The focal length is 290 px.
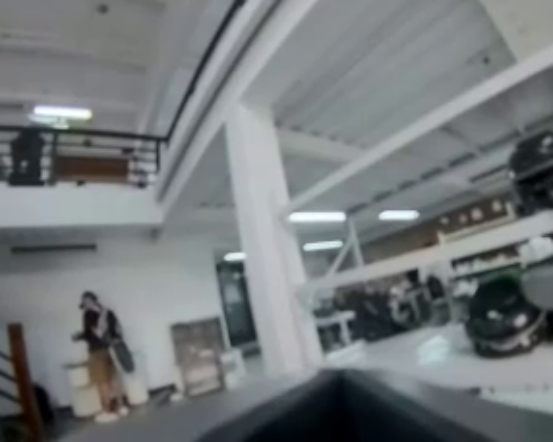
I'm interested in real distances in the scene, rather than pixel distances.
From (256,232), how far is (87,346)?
3324 mm

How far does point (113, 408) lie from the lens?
10.928 ft

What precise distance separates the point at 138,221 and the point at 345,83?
287.6 centimetres

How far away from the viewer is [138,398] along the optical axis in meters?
3.686

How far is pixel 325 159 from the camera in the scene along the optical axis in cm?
294.7

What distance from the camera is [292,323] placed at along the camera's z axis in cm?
148.7

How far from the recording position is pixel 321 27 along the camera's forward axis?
1.305 meters

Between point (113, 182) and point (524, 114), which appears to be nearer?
point (524, 114)

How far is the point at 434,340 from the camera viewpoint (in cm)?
118.5

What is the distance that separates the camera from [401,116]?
2.674m

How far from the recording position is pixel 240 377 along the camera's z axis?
4684 millimetres

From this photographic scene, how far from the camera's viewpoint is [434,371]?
84.1 cm

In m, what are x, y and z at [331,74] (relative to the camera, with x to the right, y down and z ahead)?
(0.387, -1.122, 2.045)

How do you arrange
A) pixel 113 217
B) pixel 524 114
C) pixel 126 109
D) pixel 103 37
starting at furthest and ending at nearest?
pixel 126 109, pixel 103 37, pixel 113 217, pixel 524 114

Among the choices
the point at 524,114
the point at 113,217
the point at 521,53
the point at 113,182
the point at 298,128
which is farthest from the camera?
the point at 113,182

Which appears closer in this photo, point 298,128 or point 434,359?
point 434,359

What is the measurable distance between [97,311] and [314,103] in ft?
12.079

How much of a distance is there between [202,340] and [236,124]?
159.83 inches

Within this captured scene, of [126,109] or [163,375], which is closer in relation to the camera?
[163,375]

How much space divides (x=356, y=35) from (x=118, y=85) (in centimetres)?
605.8

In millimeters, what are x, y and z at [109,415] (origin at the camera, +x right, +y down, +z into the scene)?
(-2284, 2494, 3236)

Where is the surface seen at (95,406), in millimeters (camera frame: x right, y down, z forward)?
(-2483, 2392, 3272)

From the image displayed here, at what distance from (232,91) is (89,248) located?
3.328 meters
